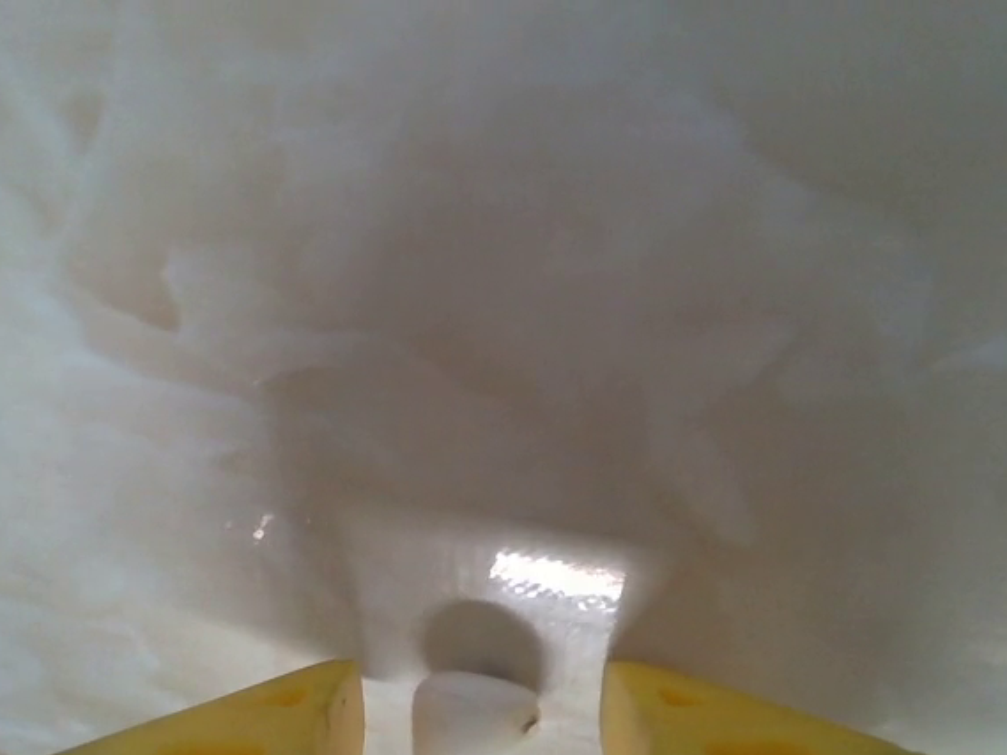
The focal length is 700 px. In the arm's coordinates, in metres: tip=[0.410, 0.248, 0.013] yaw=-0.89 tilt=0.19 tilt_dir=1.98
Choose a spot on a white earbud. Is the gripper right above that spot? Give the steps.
White earbud: at (471, 722)
Where the gripper would land: (484, 694)
Error right in the image ~ -0.001 m
Error up in the image ~ -0.001 m
Image right, in the arm's axes = (cos(yaw), sin(yaw)) = (cos(-0.89), sin(-0.89)) = (0.629, -0.777)
Image up, in the arm's axes = (-sin(yaw), cos(yaw)) = (0.777, 0.629)
Move = error right * image right + error up * image up = -0.001 * (0.629, -0.777) + (-0.001) * (0.777, 0.629) = (-0.001, 0.000) m
Target = tip + move = (0.410, 0.248) + (-0.001, 0.000) = (0.409, 0.248) m
Distance to move = sqrt((-0.001)**2 + 0.000**2) = 0.001 m
Lined up (within 0.02 m)? 0.001 < 0.02, so yes
